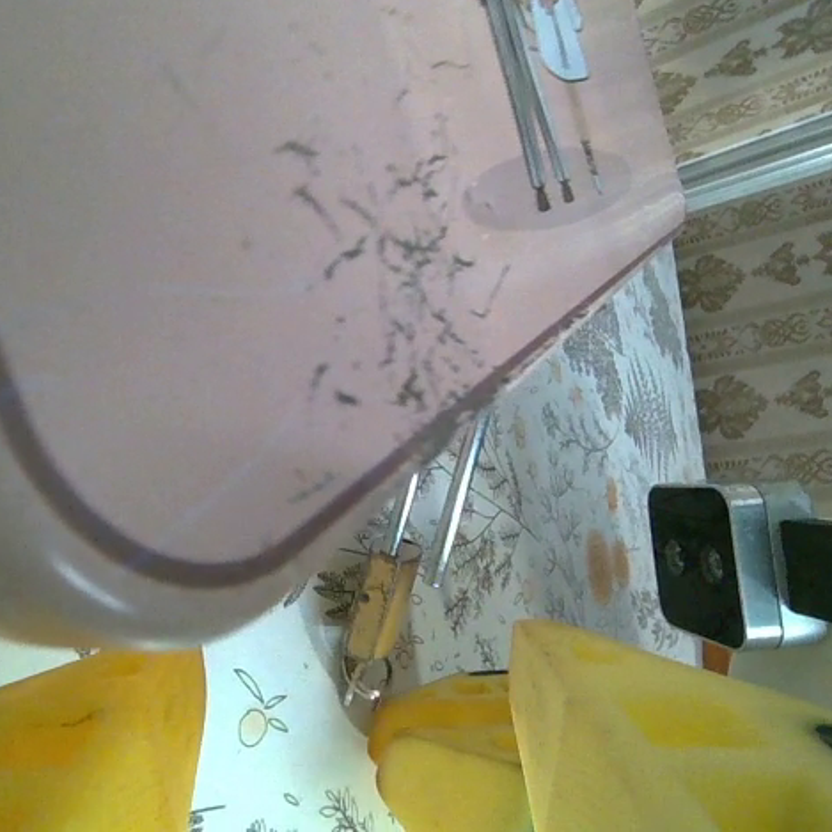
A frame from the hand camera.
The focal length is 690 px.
**Sighting down the gripper, is the padlock at <384, 602> within 30 mm of that line? Answer yes or no.**
no

**Is the padlock at <384, 602> beyond where the jaws end up after a 150 mm advance along their pointing direction? Answer yes or no.**
no

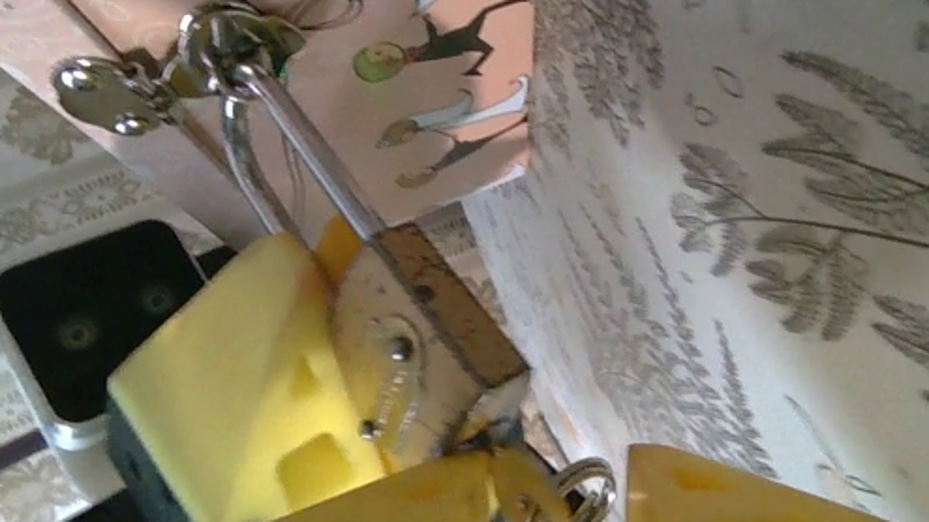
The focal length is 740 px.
**Sighting down the gripper, is the padlock at <434, 325> within 13 mm of that line? Answer yes or no.**
no

**Is the shiny silvery shackle at <308, 158> beyond where the jaws end up after a 10 mm advance along their pointing direction? Answer yes or no.**
yes

